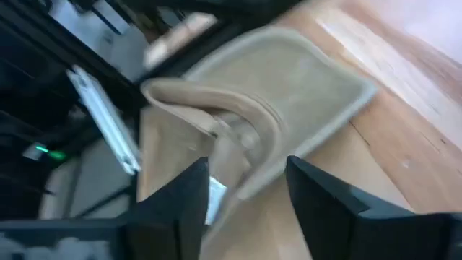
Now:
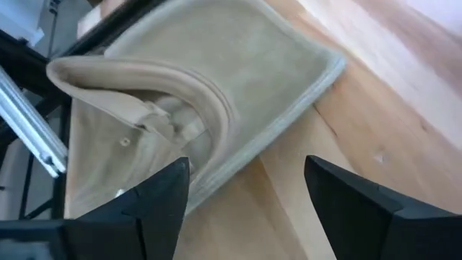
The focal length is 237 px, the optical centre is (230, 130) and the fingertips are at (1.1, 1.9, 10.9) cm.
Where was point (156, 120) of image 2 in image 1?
[224, 130]
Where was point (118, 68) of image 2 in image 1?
[195, 89]
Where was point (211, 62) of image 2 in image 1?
[266, 87]
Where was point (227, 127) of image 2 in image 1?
[279, 137]
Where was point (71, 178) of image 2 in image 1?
[145, 175]
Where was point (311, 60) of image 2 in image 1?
[348, 87]
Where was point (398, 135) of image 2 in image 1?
[421, 147]
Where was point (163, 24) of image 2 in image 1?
[231, 58]
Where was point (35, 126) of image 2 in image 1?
[120, 132]
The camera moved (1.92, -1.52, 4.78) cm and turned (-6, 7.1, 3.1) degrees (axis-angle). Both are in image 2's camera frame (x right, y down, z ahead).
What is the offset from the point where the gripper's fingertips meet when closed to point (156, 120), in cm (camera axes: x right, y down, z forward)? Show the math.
In image 1: (224, 130)
Lens distortion: small
With the camera's turn undone = (224, 130) rotated by (6, -7.1, -3.1) degrees = (194, 106)
Disparity in x = 194 − 156 = 38 px
Pixels from centre = 194 − 230 = -36 px
Depth = (focal length × move right − pixels from centre × move ahead) / disparity = (237 × 1.92 − (-36) × 4.78) / 38 = (455.04 − (-172.08)) / 38 = 627.12 / 38 = 16.5 cm
Right of the camera = (x − centre x) × depth / focal length = (156 − 230) × 16.5 / 237 = -5.2 cm
Down from the camera = (y − centre y) × depth / focal length = (120 − 130) × 16.5 / 237 = -0.7 cm
From the fingertips = (right, down, depth) − fingertips = (-5.2, -0.7, 16.5) − (1.1, 1.9, 10.9) = (-6.3, -2.6, 5.6) cm
Between the fingers? no
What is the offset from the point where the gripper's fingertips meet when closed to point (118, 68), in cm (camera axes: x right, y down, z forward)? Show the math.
In image 1: (195, 89)
Lens distortion: small
With the camera's turn undone = (195, 89) rotated by (6, -7.1, -3.1) degrees = (160, 64)
Disparity in x = 160 − 118 = 42 px
Pixels from centre = 160 − 230 = -70 px
Depth = (focal length × move right − pixels from centre × move ahead) / disparity = (237 × 1.92 − (-70) × 4.78) / 42 = (455.04 − (-334.6)) / 42 = 789.64 / 42 = 18.8 cm
Right of the camera = (x − centre x) × depth / focal length = (118 − 230) × 18.8 / 237 = -8.9 cm
Down from the camera = (y − centre y) × depth / focal length = (68 − 130) × 18.8 / 237 = -4.9 cm
From the fingertips = (right, down, depth) − fingertips = (-8.9, -4.9, 18.8) − (1.1, 1.9, 10.9) = (-10.0, -6.8, 7.9) cm
Between the fingers? no
